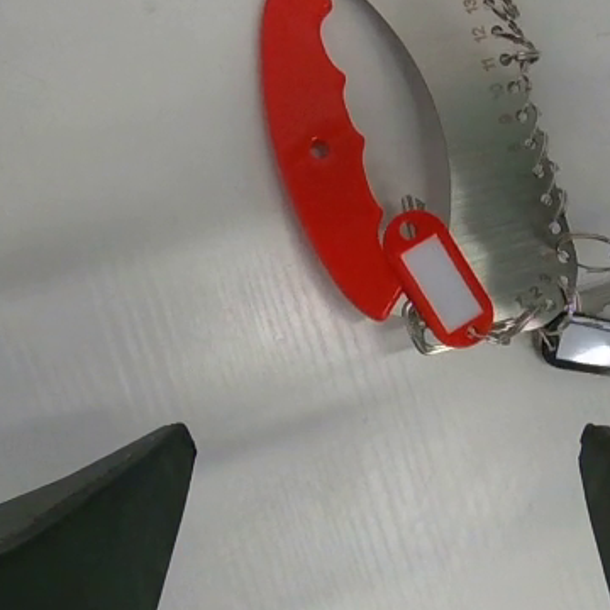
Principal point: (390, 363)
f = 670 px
Prompt: Relative to the gripper's fingertips, what are the x, y and z of the red-tagged key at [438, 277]? Camera axes x right, y down, z forward; units millimeters.
Response: (17, -45, 68)

Prompt: Using camera axes x right, y down, z forward, what displacement in millimeters would take the gripper's fingertips to the black-rimmed key tag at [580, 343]?
Response: (76, -25, 108)

